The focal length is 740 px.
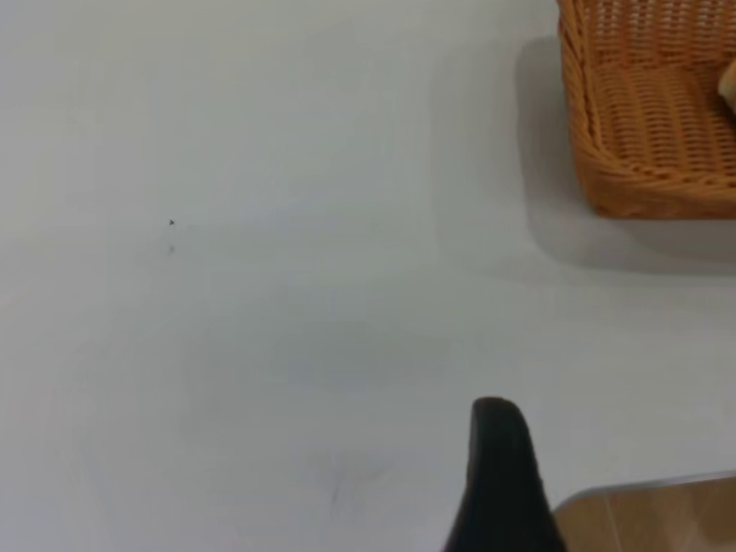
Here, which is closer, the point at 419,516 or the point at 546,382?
the point at 419,516

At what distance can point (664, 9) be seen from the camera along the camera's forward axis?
1.730 feet

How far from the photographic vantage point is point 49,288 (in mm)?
476

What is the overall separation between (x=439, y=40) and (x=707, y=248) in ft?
0.82

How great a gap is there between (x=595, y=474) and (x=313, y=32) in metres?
0.38

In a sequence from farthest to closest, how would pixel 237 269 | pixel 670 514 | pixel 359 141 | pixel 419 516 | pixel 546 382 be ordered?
pixel 359 141 → pixel 237 269 → pixel 546 382 → pixel 670 514 → pixel 419 516

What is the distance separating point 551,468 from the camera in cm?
42.2

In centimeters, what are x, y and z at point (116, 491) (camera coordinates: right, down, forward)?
(-13.9, 12.0, 41.6)

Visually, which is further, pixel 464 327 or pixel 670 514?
pixel 464 327

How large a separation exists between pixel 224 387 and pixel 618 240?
0.27 metres

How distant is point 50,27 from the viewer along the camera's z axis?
0.58 meters

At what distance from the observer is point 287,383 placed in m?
0.45

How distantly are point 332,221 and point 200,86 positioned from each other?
15.4cm

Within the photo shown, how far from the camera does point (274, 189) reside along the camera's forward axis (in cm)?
51.3

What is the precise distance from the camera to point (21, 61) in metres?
0.57

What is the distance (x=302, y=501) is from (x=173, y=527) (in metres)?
0.07

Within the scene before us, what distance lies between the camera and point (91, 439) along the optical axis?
0.43 metres

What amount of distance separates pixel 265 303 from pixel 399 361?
0.305ft

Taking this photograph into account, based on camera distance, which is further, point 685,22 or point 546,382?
point 685,22

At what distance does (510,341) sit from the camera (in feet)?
1.51

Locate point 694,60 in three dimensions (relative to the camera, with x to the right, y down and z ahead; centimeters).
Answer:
(23.8, -15.8, 55.0)

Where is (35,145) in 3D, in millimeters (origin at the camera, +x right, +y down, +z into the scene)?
(-232, -92, 530)

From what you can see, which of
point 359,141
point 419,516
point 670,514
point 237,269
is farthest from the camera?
point 359,141
